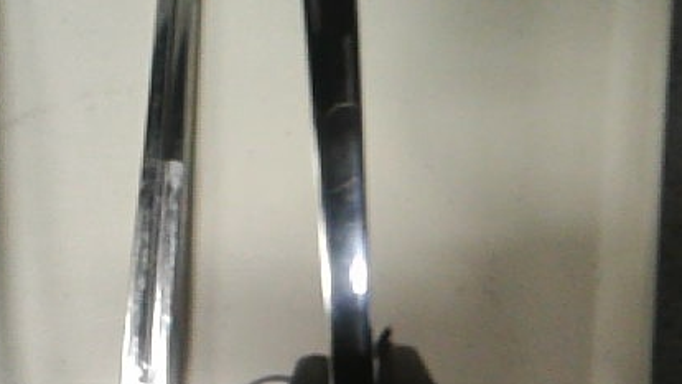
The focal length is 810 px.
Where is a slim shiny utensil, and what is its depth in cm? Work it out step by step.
Location: (157, 310)
Edges: (137, 208), (188, 213)
Size in the image = sqrt((188 - 137)^2 + (213 - 208)^2) = 51 px
Physical size: about 1.1 cm
Depth = focal length * physical size / size in the image = 810 * 1.1 / 51 = 17.5 cm
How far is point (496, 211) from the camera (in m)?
0.171
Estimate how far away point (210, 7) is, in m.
0.180
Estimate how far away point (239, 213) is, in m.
0.179
